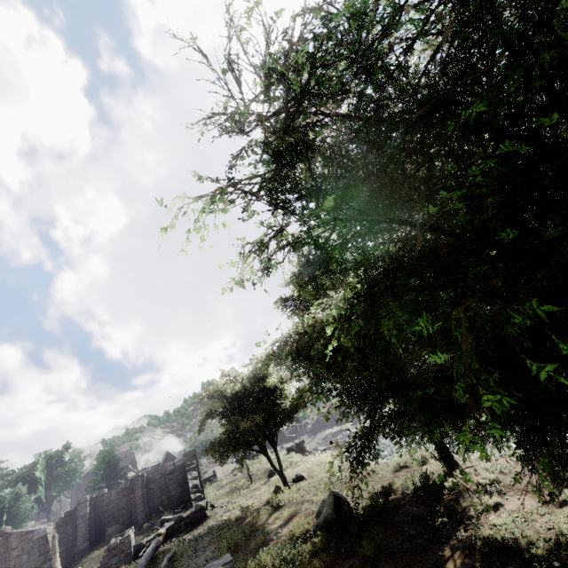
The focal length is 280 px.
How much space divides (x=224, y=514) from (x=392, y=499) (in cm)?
1365

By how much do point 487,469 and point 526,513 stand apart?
3.33 metres

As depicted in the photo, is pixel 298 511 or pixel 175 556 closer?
pixel 298 511

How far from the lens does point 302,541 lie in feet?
37.1

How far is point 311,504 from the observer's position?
580 inches

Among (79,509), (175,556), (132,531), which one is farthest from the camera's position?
(79,509)

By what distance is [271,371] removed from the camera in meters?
21.0

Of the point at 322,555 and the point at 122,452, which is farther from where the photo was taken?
the point at 122,452

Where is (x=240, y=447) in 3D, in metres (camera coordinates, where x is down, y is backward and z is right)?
(11.32, -19.64, -2.98)

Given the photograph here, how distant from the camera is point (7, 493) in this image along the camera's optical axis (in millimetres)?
38812

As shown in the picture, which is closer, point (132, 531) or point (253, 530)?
point (253, 530)

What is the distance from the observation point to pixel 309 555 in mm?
10125

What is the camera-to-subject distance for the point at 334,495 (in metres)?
11.4

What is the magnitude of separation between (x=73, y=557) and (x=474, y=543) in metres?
32.3

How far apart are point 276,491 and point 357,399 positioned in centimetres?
1728

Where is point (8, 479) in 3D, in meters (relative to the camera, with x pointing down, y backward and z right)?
(33.35, -48.41, -46.97)

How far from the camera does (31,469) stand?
5003 centimetres

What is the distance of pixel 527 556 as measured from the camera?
20.7 feet

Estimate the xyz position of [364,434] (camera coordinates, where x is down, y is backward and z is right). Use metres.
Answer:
(2.57, -4.85, 1.37)

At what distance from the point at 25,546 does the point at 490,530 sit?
2531 cm

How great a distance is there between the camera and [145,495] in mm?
26797

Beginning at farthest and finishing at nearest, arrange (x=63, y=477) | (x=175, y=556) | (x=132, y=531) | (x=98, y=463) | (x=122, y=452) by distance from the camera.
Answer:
(x=122, y=452), (x=63, y=477), (x=98, y=463), (x=132, y=531), (x=175, y=556)

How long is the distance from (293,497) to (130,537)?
11267 mm
